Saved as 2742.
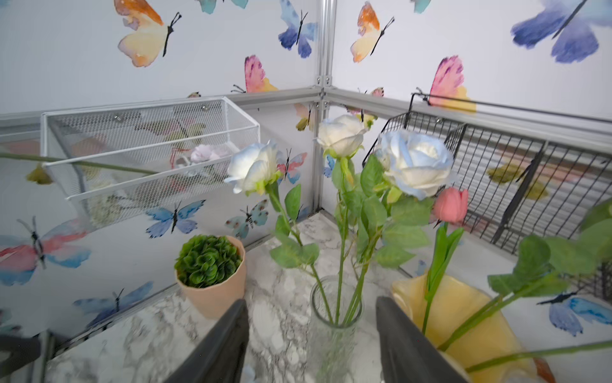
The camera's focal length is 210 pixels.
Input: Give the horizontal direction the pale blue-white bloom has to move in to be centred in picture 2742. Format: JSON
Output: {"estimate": "left"}
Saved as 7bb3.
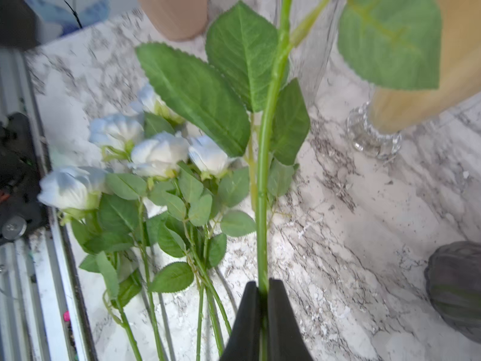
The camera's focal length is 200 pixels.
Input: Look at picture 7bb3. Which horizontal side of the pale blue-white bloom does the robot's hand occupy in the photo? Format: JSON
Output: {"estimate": "right"}
